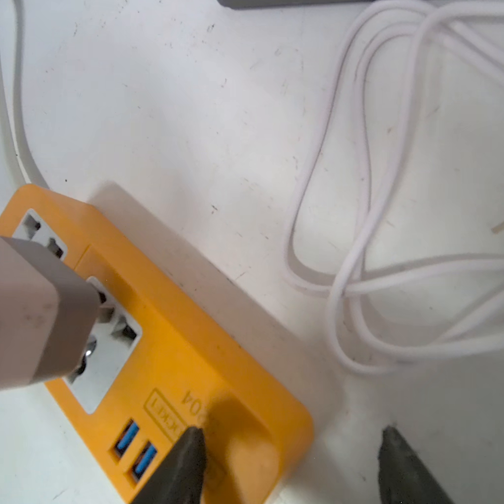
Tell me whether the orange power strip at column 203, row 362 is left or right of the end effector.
Left
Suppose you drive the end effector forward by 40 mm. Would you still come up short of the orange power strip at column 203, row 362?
No
